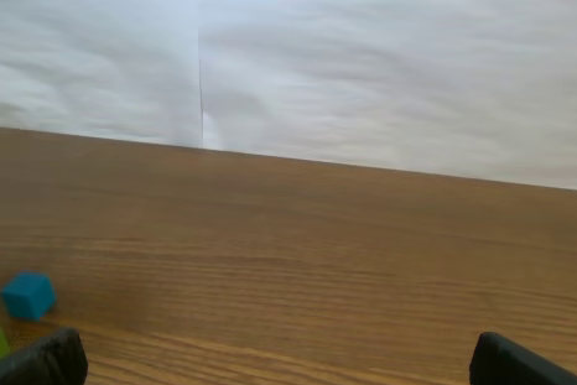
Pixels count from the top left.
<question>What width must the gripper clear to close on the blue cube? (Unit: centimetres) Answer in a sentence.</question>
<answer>The width across the blue cube works out to 4.1 cm.</answer>
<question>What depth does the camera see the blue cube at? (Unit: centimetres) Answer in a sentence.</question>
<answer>From the viewpoint of this photo, the blue cube is 32.2 cm away.</answer>
